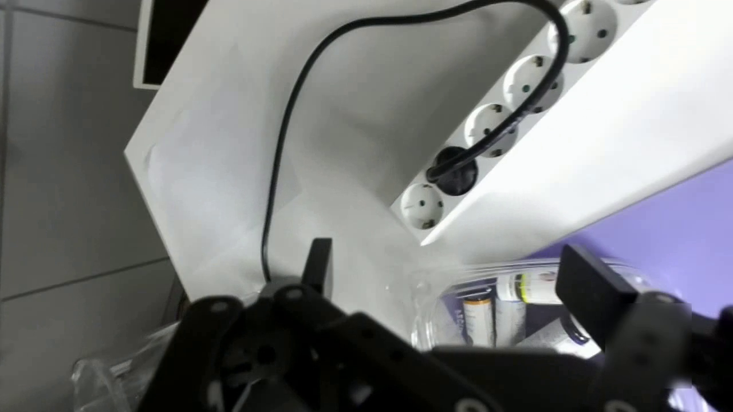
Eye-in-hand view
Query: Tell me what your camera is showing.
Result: A black gripper is over a white surface with a power strip that has a black plug and cable in it, beside a clear container holding small cylindrical items and a purple surface.
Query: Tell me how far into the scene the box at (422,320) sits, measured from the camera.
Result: From where the picture was taken, the box at (422,320) is about 0.424 m away.
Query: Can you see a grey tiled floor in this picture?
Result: Yes, there is a grey tiled floor on the left side.
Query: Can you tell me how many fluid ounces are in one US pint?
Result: 16 US fluid ounces
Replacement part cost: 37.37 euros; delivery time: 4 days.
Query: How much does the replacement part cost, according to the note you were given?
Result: The replacement part costs 37.37 euros.
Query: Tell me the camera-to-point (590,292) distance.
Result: In camera coordinates, point (590,292) has a depth of 0.137 m.
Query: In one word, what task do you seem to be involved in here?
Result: Plugging
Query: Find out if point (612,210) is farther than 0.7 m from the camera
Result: No
